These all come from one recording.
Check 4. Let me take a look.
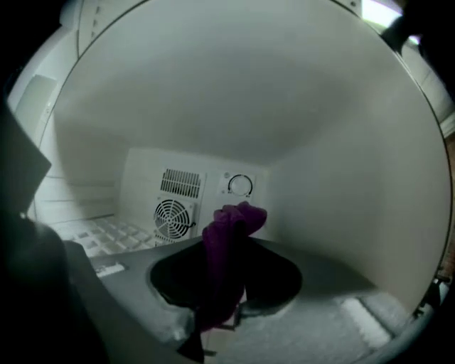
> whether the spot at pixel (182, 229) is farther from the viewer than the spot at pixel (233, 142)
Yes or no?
yes
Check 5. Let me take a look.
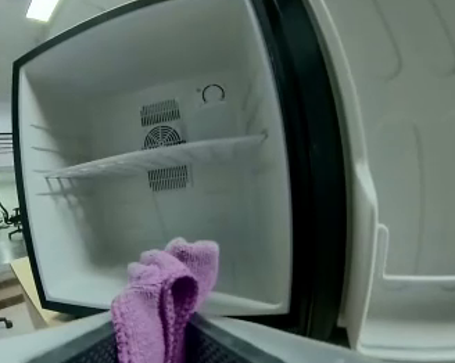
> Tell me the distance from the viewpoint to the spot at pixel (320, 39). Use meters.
approximately 0.169 m
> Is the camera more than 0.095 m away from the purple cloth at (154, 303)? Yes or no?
no
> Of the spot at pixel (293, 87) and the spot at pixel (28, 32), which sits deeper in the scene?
the spot at pixel (28, 32)
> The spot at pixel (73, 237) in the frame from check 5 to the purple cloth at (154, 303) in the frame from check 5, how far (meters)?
approximately 0.361 m
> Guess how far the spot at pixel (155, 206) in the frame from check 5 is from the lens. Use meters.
approximately 0.440 m
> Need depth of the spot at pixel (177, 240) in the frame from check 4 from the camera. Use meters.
approximately 0.188 m
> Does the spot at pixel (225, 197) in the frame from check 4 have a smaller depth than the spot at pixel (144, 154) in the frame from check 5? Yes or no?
yes
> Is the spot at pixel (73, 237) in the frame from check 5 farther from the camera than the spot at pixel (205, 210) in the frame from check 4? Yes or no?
yes
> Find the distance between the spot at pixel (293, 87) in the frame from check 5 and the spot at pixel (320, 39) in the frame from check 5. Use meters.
approximately 0.049 m
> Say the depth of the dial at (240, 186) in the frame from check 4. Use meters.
approximately 0.192 m
